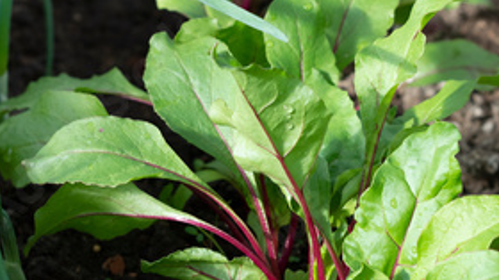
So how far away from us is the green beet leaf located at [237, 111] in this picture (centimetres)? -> Roughly 50.1 cm.
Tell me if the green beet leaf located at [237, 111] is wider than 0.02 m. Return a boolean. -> True
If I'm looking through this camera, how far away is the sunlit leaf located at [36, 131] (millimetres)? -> Roughly 564 mm.
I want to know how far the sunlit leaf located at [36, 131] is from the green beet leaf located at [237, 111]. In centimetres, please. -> Roughly 11.5 cm.
